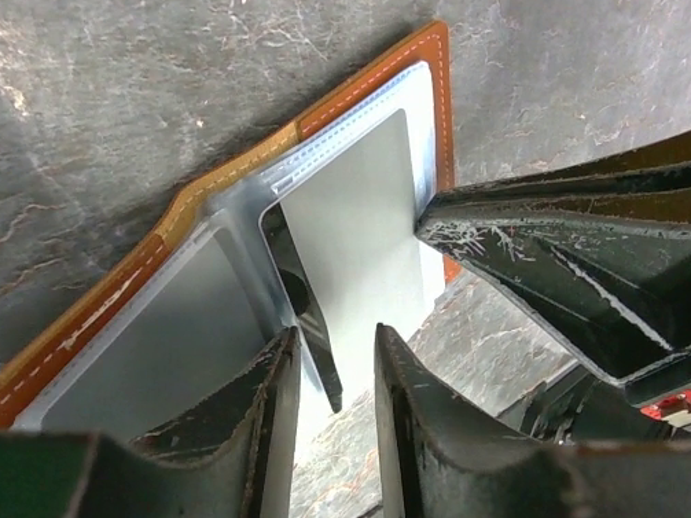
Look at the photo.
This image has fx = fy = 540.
relative depth the surface at column 355, row 264 wrt the surface at column 54, row 173:
0.062 metres
farther item, the surface at column 184, row 121 vs the surface at column 236, row 304:
The surface at column 236, row 304
farther from viewpoint the surface at column 279, row 419 vs the surface at column 627, row 54:
The surface at column 627, row 54
range to the surface at column 298, row 26:
0.125 metres
